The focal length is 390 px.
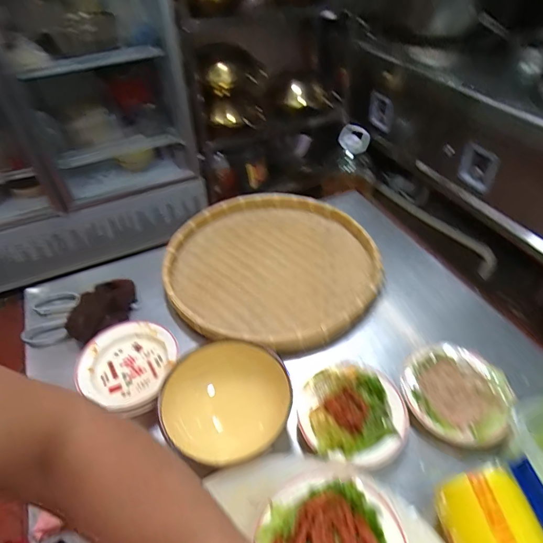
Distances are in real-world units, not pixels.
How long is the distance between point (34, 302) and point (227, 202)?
1.440 feet

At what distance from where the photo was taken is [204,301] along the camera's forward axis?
0.747m

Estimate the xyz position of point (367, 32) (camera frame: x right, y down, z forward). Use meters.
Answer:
(0.391, -0.972, 1.590)

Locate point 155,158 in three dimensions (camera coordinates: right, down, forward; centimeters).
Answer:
(-45.9, -44.9, 155.5)

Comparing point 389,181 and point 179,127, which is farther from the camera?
point 389,181

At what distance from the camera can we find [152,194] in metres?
1.551

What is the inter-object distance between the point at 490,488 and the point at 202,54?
4.433 feet

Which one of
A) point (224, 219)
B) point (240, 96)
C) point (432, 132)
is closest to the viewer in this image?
point (224, 219)

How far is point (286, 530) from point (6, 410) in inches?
12.21

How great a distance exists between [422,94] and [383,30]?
0.986 ft

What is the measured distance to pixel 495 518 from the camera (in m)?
0.404

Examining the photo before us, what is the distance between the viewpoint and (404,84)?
1589 millimetres

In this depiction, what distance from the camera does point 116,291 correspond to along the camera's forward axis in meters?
0.725

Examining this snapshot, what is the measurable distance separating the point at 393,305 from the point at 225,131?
115.6cm

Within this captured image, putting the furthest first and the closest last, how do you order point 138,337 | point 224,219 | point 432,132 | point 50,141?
point 432,132, point 50,141, point 224,219, point 138,337

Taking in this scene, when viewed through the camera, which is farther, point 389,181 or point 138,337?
point 389,181

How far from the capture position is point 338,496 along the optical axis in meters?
0.424

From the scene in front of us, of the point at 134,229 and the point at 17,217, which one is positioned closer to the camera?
the point at 17,217

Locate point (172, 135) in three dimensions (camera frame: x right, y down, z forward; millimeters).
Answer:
(-382, -526, 1514)

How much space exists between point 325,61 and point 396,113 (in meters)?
0.382

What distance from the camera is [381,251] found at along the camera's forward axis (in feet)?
2.721

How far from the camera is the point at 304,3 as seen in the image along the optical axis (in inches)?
55.41

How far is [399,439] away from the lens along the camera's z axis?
529 mm
